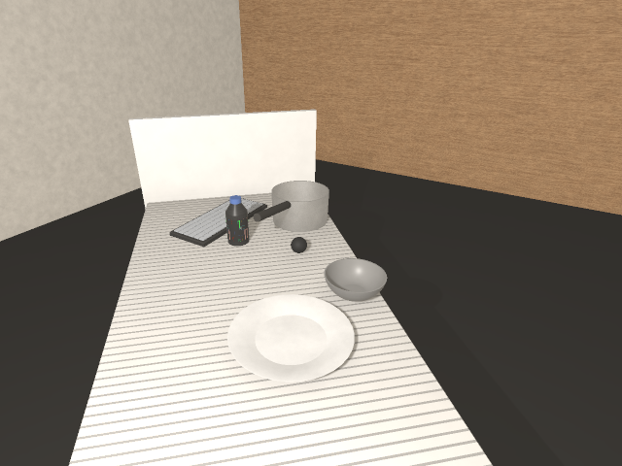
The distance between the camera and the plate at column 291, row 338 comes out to 76.8 cm.
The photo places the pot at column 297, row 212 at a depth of 113.1 cm.
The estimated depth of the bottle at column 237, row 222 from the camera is 105.1 cm.
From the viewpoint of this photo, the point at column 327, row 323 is 80.2 cm away.
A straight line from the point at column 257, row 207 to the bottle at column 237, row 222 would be 22.7 cm long.
